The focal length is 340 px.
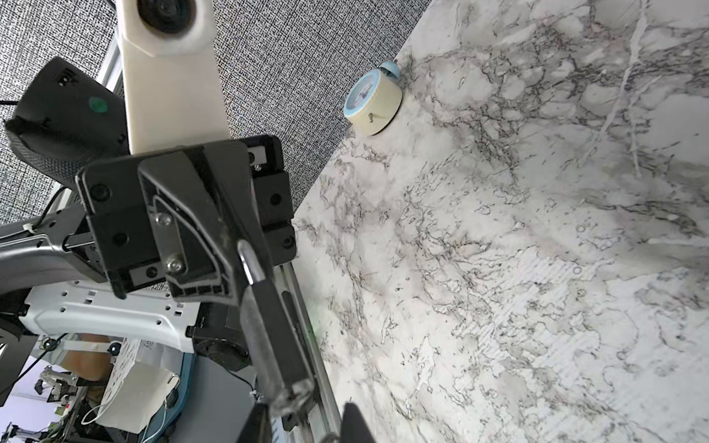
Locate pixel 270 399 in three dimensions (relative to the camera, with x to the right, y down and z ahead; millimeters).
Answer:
(-22, 42, 84)

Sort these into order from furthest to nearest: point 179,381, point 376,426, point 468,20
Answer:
point 179,381
point 468,20
point 376,426

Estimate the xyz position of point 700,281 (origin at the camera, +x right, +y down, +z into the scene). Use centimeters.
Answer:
(19.3, 3.2, 22.3)

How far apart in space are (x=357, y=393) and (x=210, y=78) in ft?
1.077

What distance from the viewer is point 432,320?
0.341m

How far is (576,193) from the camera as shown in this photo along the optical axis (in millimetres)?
294

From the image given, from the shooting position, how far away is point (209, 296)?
135mm

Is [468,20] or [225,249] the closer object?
[225,249]

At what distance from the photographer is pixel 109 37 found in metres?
0.505

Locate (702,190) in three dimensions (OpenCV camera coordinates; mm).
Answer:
(209, -17, 241)

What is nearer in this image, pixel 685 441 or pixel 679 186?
pixel 685 441

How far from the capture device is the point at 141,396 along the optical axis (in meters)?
0.748

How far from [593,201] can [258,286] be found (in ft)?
0.914

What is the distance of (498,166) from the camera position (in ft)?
1.183

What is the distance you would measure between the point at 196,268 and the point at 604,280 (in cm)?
26.3

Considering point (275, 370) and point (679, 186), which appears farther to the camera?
point (679, 186)

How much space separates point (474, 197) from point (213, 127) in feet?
0.908

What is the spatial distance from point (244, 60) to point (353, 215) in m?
0.339

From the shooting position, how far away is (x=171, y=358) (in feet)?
2.504

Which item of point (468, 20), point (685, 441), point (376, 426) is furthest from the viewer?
point (468, 20)

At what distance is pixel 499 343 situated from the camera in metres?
0.287

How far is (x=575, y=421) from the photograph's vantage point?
23.3cm

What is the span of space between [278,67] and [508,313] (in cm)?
54.5
